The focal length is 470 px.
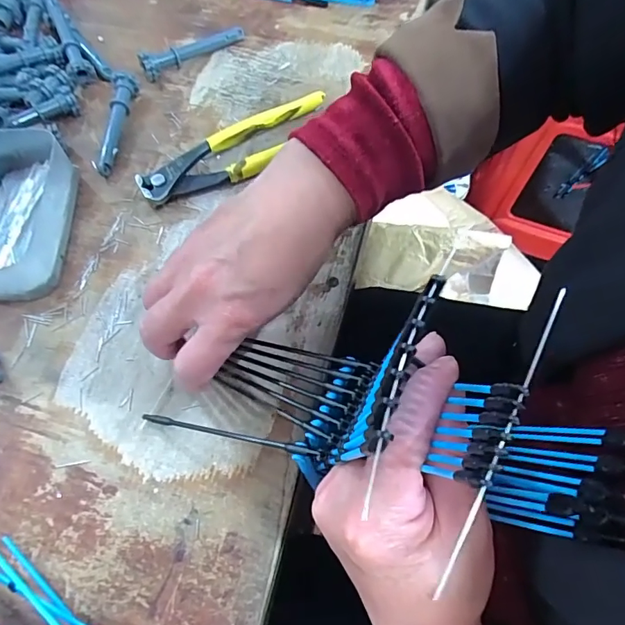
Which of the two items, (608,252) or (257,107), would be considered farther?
(257,107)

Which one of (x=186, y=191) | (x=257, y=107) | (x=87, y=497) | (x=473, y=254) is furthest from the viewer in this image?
(x=473, y=254)

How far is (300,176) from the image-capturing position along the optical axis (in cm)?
24.5

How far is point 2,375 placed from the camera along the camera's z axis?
0.965ft

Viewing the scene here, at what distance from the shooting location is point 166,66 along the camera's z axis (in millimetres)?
426

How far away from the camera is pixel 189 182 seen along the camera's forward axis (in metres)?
0.358

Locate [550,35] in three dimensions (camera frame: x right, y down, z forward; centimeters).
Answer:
(12.0, -13.9, 24.2)

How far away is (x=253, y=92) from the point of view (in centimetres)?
41.6

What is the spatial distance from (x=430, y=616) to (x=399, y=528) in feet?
0.128

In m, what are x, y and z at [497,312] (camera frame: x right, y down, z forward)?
(0.193, 0.001, 0.488)

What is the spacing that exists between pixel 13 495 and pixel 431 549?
23.1 centimetres

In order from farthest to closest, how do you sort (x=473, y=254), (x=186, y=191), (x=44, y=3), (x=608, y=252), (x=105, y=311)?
(x=473, y=254), (x=44, y=3), (x=186, y=191), (x=105, y=311), (x=608, y=252)

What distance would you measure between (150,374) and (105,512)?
0.082 meters

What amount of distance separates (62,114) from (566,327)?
0.409 metres

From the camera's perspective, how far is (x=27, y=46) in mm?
425

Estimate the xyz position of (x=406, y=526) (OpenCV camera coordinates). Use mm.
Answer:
(33, 76, 163)

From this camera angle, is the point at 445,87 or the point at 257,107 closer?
the point at 445,87

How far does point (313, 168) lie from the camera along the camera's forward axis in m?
0.241

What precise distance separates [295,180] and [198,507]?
0.182 metres

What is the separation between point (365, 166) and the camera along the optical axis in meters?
0.235

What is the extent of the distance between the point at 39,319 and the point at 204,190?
5.71 inches

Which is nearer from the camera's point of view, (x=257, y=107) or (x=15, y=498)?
(x=15, y=498)

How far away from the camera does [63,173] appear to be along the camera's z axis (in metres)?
0.358
